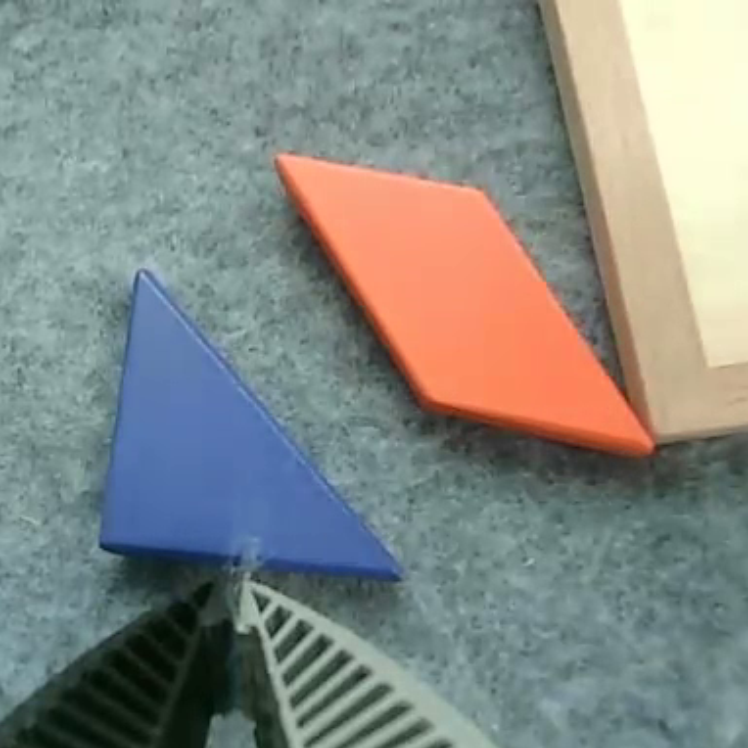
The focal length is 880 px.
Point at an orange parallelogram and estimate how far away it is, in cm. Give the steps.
Pixel: (461, 304)
Edge pixels: (391, 353), (529, 260)
Size in pixels = sqrt((529 - 391)**2 + (353 - 260)**2) = 166 px
True size ~ 2.5 cm
Depth = focal length * true size / size in pixels = 880 * 2.5 / 166 = 13.3 cm
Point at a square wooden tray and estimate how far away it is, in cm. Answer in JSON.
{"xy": [625, 194], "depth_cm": 13.8}
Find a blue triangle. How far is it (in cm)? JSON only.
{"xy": [206, 459], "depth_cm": 13.4}
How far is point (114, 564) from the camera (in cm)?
14.3
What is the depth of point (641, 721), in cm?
13.1
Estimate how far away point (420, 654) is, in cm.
13.5
